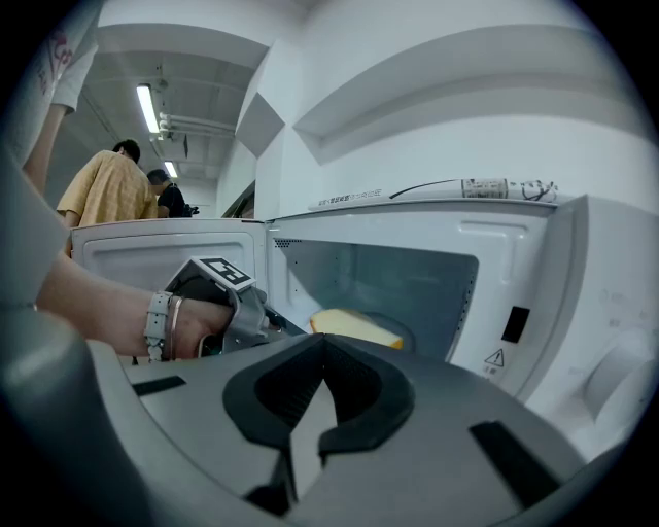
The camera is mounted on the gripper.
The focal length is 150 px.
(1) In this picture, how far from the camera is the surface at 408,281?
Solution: 13.9in.
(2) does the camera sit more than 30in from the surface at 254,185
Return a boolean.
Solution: True
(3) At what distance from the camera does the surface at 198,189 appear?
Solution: It's 142.8in away.
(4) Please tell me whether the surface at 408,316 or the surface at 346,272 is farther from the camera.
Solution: The surface at 346,272 is further.
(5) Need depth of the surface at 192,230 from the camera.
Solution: Somewhere near 7.5in.
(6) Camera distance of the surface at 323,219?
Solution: Somewhere near 6.5in.
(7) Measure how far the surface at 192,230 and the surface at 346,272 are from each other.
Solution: Somewhere around 14.8in.
